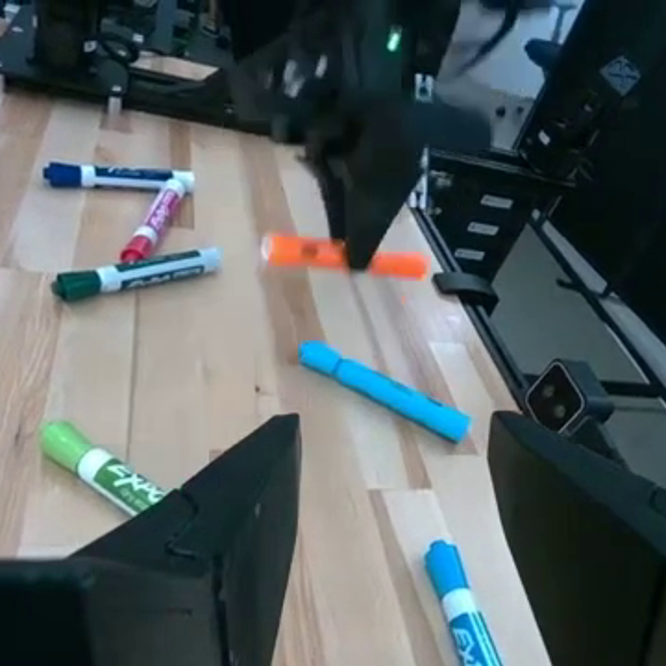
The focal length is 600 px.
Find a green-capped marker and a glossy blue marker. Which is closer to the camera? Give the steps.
Green-capped marker: pixel (130, 491), depth ≈ 28.4 cm
Glossy blue marker: pixel (402, 398), depth ≈ 39.3 cm
Compare the depths: 28.4 < 39.3
Closer to the camera: green-capped marker
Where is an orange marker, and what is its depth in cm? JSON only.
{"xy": [287, 250], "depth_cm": 39.0}
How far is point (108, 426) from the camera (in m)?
0.329
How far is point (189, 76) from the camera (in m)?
0.729
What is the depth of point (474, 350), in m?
0.487
